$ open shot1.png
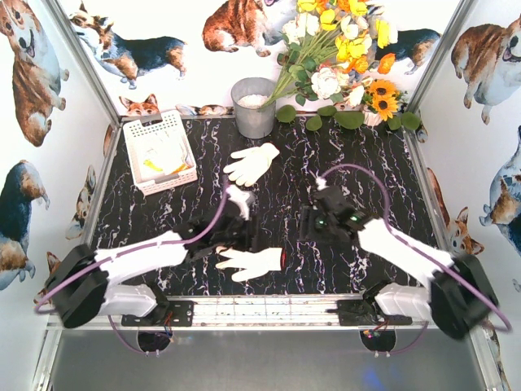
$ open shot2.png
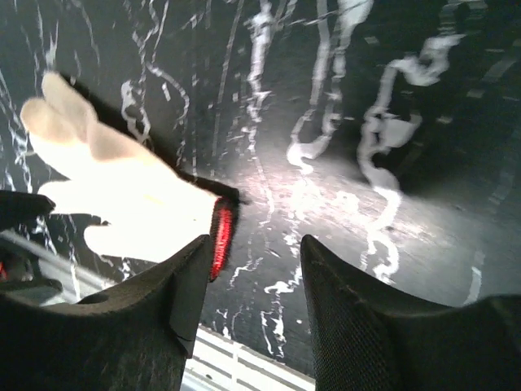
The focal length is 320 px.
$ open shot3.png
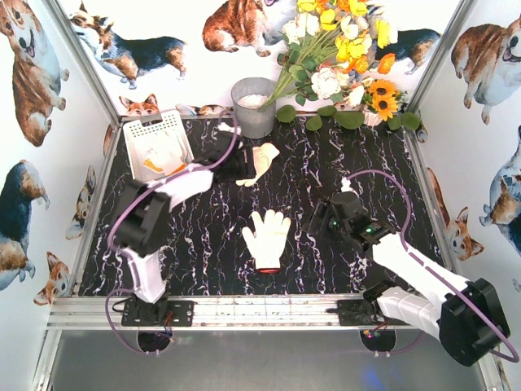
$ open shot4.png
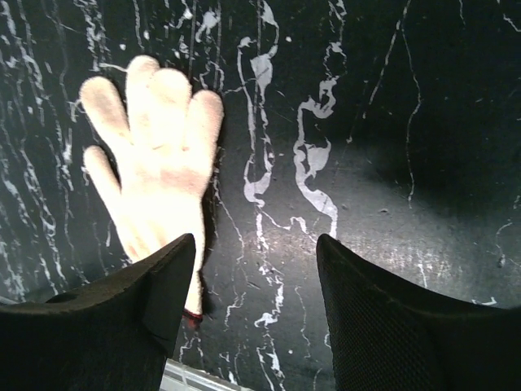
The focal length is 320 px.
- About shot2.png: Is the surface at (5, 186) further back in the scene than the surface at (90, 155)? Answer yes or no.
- yes
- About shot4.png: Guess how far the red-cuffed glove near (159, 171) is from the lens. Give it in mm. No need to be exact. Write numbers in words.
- two hundred thirty-nine millimetres
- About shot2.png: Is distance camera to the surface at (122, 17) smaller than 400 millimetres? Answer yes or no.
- yes
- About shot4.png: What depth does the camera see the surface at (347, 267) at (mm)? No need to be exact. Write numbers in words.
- ninety-nine millimetres
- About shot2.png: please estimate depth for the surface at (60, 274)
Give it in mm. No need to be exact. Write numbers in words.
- three hundred seventy-three millimetres
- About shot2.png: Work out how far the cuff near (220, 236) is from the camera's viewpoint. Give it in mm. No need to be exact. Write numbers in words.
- two hundred twenty-three millimetres
